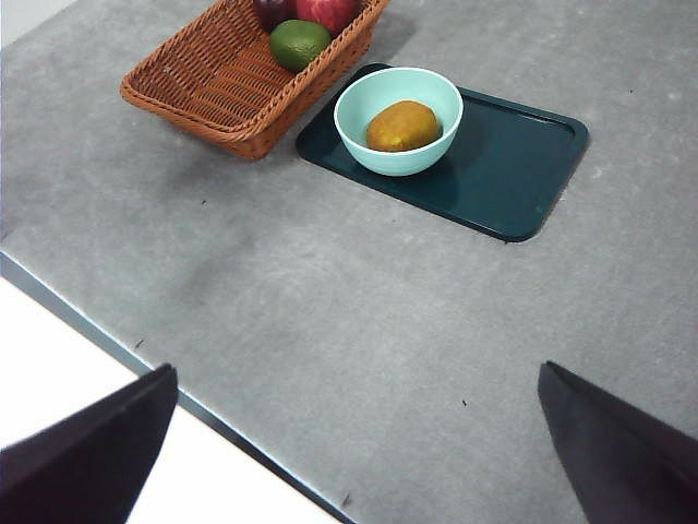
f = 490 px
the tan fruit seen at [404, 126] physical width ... 67 mm
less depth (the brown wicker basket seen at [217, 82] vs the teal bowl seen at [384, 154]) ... the teal bowl
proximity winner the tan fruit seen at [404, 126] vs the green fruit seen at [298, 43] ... the tan fruit
